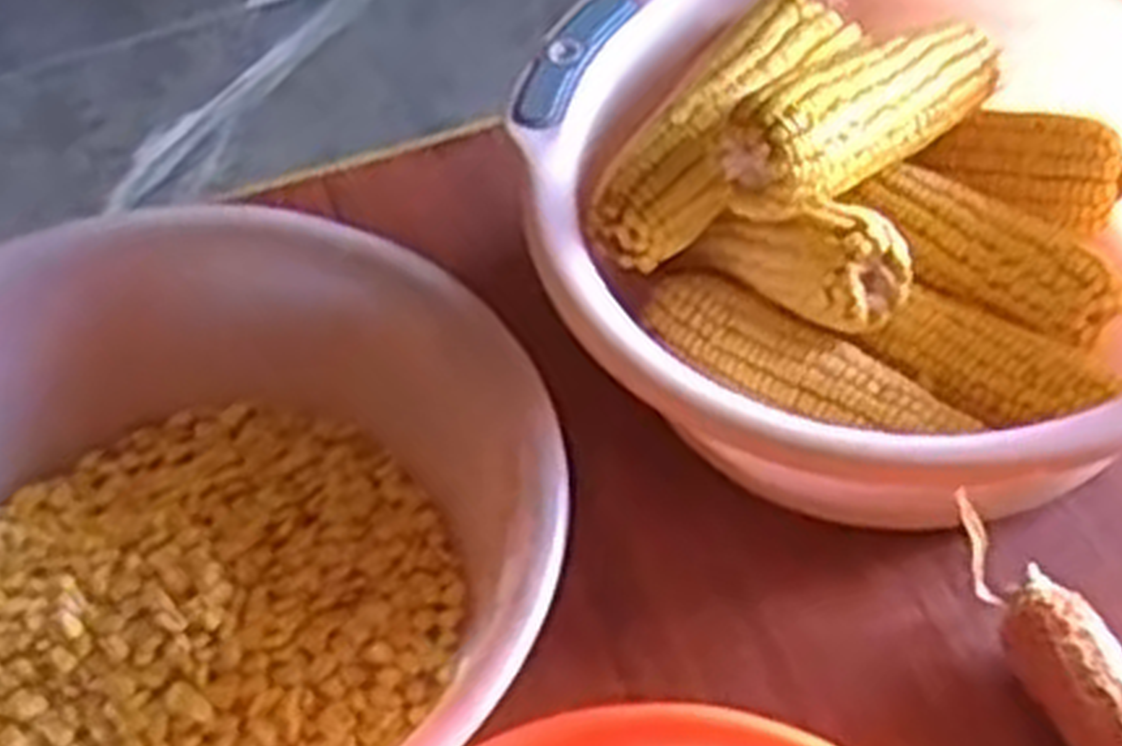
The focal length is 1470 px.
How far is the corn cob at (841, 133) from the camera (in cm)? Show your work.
Edges: (720, 175), (1000, 61)
Real span ≈ 11.5 cm
Span in the image = √((1000 − 720)² + (175 − 61)²) = 302 px
Depth = focal length × real span ÷ span in the image = 1470 × 11.5 ÷ 302 = 56.0 cm
